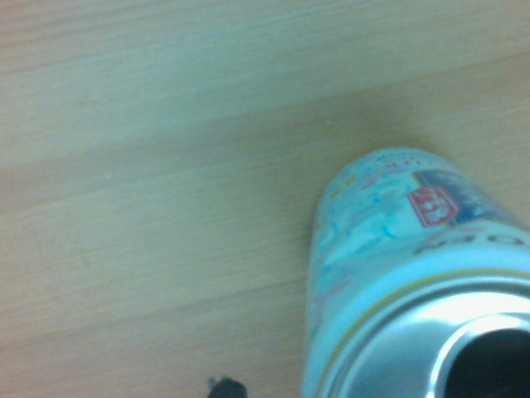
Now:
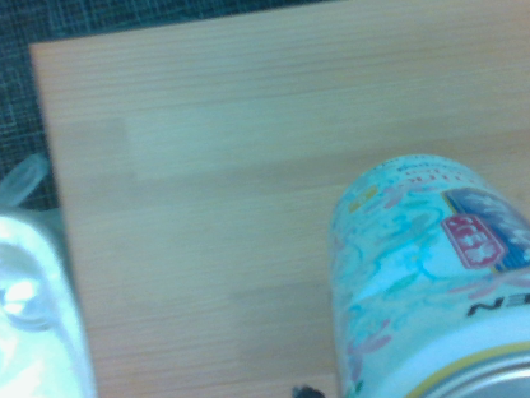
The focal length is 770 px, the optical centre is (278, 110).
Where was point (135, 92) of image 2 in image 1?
out of view
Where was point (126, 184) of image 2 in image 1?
out of view
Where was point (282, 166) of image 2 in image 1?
[33, 168]
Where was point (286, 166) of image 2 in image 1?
[38, 167]
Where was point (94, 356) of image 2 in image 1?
out of view
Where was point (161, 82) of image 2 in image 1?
out of view
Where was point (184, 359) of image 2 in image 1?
out of view
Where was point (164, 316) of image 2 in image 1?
out of view
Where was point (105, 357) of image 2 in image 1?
out of view
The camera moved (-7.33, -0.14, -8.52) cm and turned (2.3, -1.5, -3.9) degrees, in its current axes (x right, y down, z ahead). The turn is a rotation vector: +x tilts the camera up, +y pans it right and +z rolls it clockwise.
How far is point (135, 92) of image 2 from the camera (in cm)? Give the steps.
Same point in image 1: out of view, so can't triangulate
Estimated depth ≈ 32.9 cm
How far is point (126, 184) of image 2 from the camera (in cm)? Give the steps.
Same point in image 1: out of view, so can't triangulate
Estimated depth ≈ 33.4 cm
